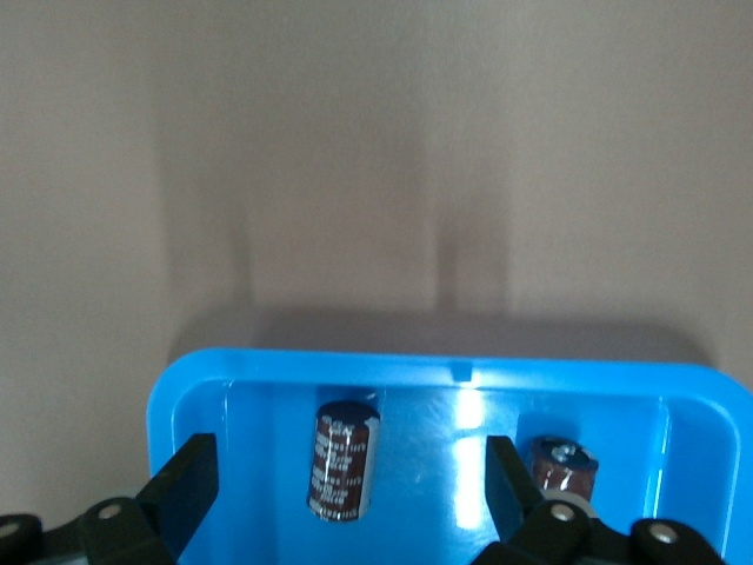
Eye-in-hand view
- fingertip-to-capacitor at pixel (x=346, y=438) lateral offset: 4mm to the left
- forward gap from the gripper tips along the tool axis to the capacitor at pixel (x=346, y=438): 29mm
